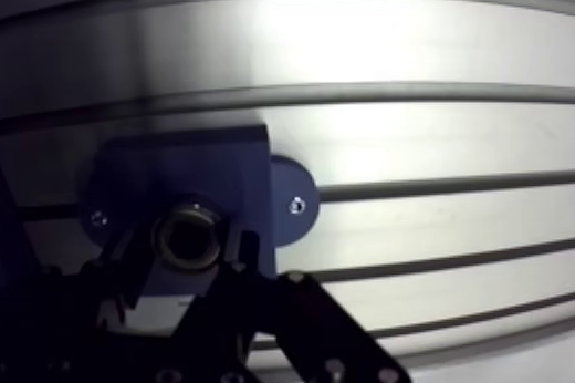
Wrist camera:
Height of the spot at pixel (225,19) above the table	0.000 meters.
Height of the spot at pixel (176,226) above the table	0.033 meters.
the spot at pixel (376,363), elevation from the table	0.121 meters.
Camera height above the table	0.186 meters.
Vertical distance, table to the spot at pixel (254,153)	0.025 meters.
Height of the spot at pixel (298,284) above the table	0.085 meters.
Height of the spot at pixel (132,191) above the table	0.025 meters.
